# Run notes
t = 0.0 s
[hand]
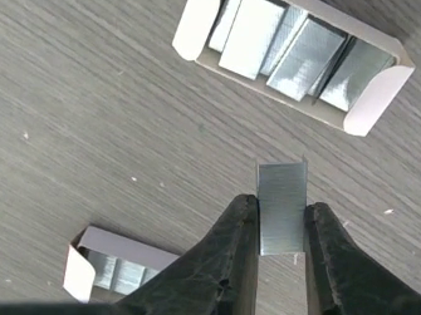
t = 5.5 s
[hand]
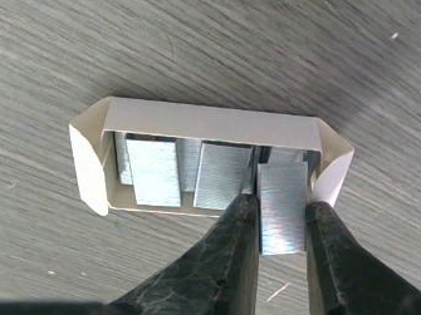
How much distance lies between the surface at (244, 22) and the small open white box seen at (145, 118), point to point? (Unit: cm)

roughly 3.4 centimeters

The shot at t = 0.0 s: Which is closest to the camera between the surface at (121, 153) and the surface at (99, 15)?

the surface at (99, 15)

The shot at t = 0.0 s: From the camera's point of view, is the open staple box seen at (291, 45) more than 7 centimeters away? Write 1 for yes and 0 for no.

1

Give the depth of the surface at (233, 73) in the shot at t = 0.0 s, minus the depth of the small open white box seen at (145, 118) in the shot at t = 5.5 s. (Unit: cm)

3.3 centimeters

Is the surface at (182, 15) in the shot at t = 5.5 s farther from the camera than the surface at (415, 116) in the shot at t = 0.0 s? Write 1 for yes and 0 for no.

0

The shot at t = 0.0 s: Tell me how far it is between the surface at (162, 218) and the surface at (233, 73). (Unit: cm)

roughly 9.3 centimeters

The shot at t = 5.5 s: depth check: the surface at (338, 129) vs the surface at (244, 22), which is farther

the surface at (338, 129)

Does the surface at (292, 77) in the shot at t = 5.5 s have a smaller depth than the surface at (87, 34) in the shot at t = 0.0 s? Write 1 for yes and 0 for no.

1

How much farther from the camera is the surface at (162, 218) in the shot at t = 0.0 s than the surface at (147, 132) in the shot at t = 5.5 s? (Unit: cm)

10.8 centimeters

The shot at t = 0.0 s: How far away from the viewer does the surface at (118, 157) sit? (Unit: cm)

roughly 22.2 centimeters

